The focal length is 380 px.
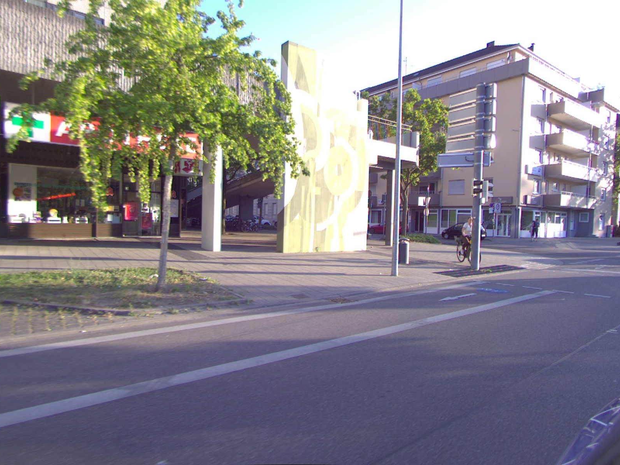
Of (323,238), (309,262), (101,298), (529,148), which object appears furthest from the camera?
(529,148)

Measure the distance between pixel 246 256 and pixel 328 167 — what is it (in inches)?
226

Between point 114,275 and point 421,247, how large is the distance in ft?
50.3

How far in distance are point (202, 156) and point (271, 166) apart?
10.7 ft

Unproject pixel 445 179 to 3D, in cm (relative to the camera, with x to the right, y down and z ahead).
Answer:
(1403, -529, 4041)

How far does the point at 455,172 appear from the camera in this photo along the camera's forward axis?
130 feet

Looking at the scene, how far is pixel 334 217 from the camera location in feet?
56.1

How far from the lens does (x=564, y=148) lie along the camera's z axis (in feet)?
130

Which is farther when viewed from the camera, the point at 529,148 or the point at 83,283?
the point at 529,148

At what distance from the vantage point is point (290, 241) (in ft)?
51.5

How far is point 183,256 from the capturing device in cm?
1249

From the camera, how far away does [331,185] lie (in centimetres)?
1684

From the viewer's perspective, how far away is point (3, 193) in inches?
596

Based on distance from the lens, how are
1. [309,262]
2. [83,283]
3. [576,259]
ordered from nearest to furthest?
[83,283] < [309,262] < [576,259]

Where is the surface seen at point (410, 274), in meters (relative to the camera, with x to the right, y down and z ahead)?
(2.95, 1.18, 11.52)

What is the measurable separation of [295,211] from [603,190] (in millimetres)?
42304

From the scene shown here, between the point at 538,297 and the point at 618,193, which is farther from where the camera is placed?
the point at 618,193

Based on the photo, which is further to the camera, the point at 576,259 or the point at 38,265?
the point at 576,259

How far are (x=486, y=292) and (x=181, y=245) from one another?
11.3m

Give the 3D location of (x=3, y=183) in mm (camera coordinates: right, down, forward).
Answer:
(-12478, -1924, 15108)

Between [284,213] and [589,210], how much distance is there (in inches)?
1634

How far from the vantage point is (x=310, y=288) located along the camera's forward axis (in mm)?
8699

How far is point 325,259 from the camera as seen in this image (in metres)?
13.8
